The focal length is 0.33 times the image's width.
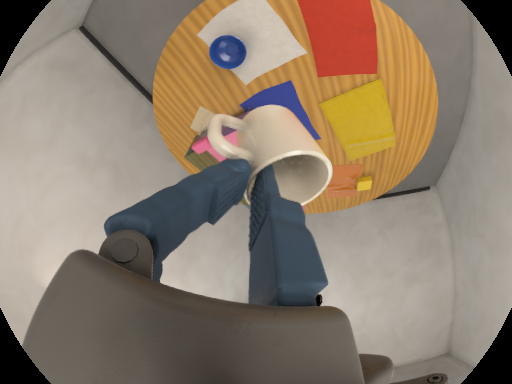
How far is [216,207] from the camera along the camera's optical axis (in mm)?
93

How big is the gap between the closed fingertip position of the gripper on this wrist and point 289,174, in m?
0.063

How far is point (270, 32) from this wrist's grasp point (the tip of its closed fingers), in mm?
499

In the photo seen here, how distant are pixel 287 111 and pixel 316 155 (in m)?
0.070

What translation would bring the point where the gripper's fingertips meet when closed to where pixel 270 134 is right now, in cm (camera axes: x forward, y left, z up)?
(-1.7, -1.2, 3.3)

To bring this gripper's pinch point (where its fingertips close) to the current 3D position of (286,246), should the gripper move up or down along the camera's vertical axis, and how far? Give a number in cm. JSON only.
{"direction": "down", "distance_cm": 3.2}

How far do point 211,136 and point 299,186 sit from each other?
0.108m

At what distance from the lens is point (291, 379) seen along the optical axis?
0.017 m

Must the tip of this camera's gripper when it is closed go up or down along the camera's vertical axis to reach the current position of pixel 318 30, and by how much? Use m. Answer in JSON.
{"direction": "up", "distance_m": 0.454}

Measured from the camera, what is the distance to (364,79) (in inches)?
15.68

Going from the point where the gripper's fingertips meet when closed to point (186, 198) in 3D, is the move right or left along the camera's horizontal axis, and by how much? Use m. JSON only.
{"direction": "left", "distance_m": 0.030}

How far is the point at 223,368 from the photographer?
18mm

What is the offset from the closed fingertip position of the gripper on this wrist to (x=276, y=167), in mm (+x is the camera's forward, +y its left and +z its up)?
(60, -26, 18)

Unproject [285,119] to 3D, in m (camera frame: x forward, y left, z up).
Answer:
(0.140, -0.026, 0.065)

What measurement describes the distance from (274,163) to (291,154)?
98mm

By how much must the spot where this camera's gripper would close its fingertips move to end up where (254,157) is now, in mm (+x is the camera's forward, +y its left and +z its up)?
(-19, 0, 14)

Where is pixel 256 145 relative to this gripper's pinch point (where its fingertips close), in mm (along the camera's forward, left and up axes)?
(-15, -1, 24)

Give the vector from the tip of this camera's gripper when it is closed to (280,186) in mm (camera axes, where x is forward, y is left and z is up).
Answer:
(44, -28, -6)

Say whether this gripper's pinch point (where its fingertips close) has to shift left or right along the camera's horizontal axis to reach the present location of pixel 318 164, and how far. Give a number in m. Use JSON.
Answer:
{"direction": "right", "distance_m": 0.061}

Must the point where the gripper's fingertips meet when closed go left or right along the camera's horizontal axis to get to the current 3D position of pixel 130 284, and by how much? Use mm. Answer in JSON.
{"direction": "left", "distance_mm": 26}
